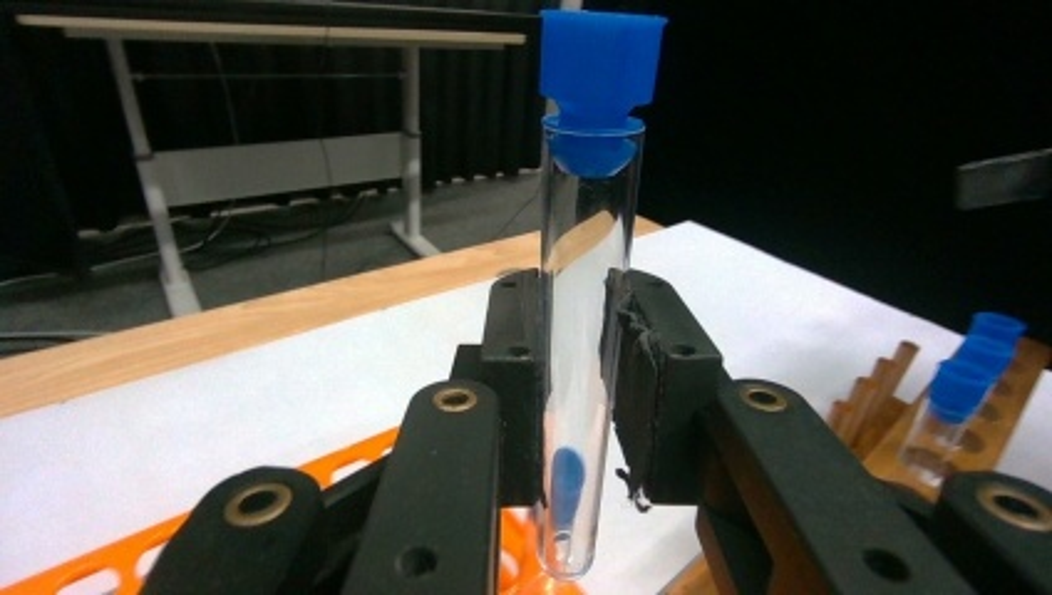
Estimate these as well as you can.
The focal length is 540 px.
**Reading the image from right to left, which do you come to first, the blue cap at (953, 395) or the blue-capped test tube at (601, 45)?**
The blue cap

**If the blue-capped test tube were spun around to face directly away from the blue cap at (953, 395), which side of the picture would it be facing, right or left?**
Left

